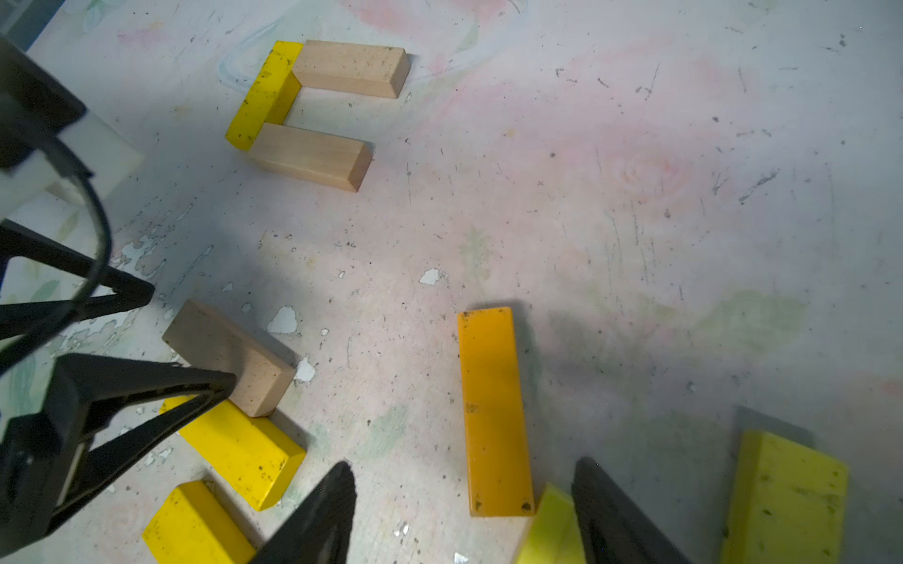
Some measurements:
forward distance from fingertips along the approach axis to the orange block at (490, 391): 5.8 cm
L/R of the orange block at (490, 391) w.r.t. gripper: right
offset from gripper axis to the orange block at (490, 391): right by 1.7 cm, then down by 2.4 cm
